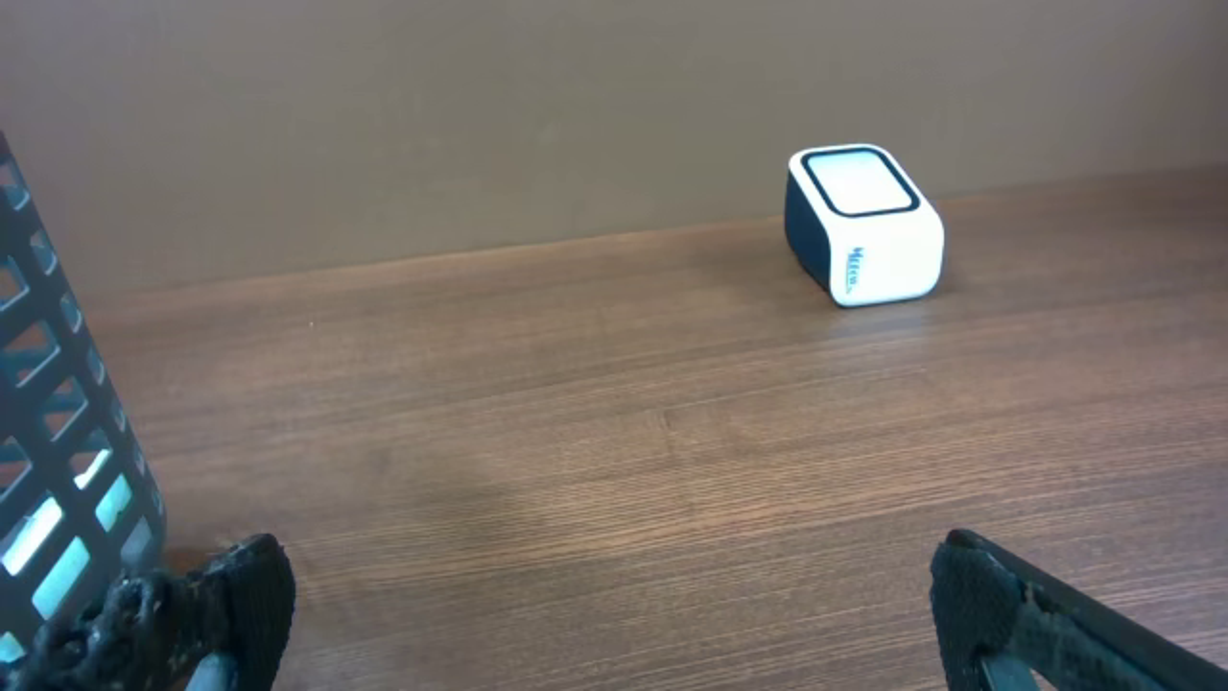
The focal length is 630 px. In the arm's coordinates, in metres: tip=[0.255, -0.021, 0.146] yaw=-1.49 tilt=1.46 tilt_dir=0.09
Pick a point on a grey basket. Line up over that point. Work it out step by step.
Grey basket: at (83, 515)
Going straight down, the gripper lands: below the picture
Offset right in the picture ≈ -0.190 m
Offset up in the picture ≈ 0.087 m
Picture right, in the arm's axes = (cos(yaw), sin(yaw)) = (cos(-1.49), sin(-1.49)) = (0.081, -0.997)
Picture up, in the arm's axes = (-sin(yaw), cos(yaw)) = (0.997, 0.081)
Move = offset right × picture right + offset up × picture up = -0.190 × (0.081, -0.997) + 0.087 × (0.997, 0.081) = (0.071, 0.196) m
Target = tip + move = (0.255, -0.021) + (0.071, 0.196) = (0.326, 0.175) m
Distance to move = √(0.071² + 0.196²) = 0.208 m
Already lined up (within 0.02 m)? 0.208 ≥ 0.02, so no
